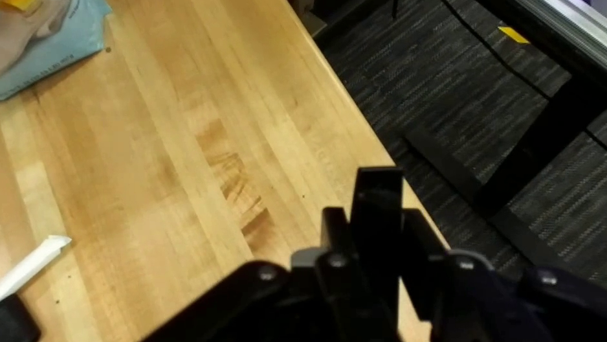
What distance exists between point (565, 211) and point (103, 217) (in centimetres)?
129.7

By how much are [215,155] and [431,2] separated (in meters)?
1.518

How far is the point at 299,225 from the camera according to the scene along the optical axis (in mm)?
368

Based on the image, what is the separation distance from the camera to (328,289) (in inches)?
4.37

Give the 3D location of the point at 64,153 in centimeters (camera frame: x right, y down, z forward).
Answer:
(-21.5, -1.5, 42.2)

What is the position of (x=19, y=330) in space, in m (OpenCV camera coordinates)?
(-0.216, 0.121, 0.352)

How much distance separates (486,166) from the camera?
146.6cm

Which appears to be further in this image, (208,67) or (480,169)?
(480,169)

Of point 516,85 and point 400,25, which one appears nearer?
point 516,85

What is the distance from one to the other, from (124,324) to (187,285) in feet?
0.187

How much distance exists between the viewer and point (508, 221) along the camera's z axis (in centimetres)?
128.4

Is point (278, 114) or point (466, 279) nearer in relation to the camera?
point (466, 279)

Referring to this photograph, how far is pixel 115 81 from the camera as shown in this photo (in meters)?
0.444

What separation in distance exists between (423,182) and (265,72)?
1.047m

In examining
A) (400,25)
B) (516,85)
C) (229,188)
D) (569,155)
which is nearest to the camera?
(229,188)

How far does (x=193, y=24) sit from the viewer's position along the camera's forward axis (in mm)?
455

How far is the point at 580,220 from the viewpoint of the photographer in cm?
132.0

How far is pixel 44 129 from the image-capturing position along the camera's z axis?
0.434m

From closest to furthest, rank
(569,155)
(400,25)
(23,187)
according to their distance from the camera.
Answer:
(23,187) < (569,155) < (400,25)

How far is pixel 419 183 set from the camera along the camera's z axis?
139.1cm

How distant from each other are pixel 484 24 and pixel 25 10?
1518mm

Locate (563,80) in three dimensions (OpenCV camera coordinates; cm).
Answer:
(80.0, -27.7, 150.0)

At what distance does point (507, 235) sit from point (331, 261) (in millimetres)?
1273
